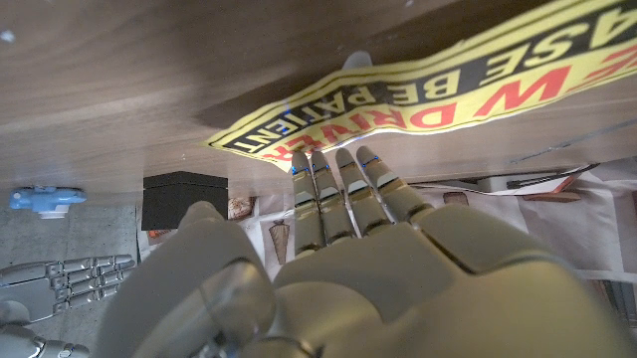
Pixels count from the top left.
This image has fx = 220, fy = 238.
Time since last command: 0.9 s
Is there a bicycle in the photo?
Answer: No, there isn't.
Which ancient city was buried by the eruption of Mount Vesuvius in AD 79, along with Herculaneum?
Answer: Pompeii
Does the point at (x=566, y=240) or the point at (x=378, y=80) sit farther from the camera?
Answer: the point at (x=566, y=240)
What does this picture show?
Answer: A metallic robot hand reaches toward a yellow sticker with black and red lettering on a brown wood-look surface, with a second robot hand, a dark block and a small blue object off to the left.
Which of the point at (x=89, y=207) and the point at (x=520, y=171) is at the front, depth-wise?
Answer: the point at (x=520, y=171)
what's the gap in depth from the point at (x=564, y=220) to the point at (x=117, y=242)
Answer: 0.373 meters
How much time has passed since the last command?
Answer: 0.9 s
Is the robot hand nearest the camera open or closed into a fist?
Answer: The hand is open, with its fingers stretched out.
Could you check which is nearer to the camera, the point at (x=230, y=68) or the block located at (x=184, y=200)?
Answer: the point at (x=230, y=68)
